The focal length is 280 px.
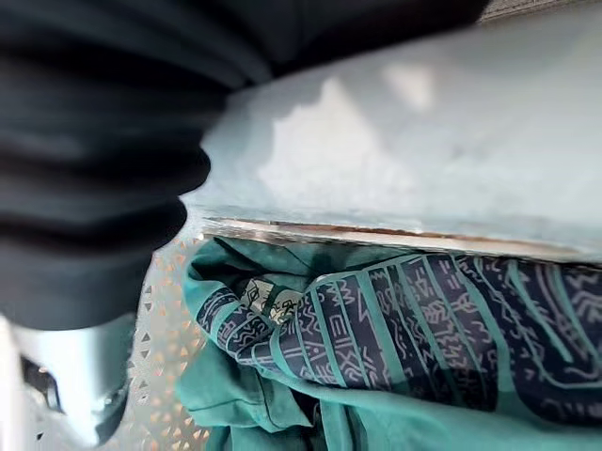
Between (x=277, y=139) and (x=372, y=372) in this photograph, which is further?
(x=372, y=372)

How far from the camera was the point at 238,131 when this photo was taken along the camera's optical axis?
67 mm

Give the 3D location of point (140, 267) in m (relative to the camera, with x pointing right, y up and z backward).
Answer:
(-0.034, -0.006, -0.063)

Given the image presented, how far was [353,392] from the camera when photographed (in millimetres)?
92

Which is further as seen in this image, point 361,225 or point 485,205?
point 361,225

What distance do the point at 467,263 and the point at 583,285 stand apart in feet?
0.084

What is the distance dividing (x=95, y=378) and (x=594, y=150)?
4.50 inches

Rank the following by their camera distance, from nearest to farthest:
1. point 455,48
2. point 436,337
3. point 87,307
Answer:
point 455,48 < point 87,307 < point 436,337

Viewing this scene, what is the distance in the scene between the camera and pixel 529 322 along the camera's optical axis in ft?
0.234

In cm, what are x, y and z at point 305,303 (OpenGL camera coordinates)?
(0.4, -2.5, -10.8)

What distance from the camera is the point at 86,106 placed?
1.72 inches

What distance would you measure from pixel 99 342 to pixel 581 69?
0.104 m

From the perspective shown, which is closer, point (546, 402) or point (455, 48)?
point (455, 48)

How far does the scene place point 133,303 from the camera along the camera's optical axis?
0.234 ft

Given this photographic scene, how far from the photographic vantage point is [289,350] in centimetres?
10.4

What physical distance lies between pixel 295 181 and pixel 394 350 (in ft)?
0.204

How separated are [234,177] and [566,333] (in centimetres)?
9.0

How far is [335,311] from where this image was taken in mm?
101

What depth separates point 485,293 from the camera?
0.080m

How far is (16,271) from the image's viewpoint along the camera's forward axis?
7.9cm

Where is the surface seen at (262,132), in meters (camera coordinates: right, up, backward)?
(-0.007, 0.024, -0.064)

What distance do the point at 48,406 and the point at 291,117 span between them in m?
0.101

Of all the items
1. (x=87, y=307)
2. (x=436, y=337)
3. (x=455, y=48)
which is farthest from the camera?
(x=436, y=337)
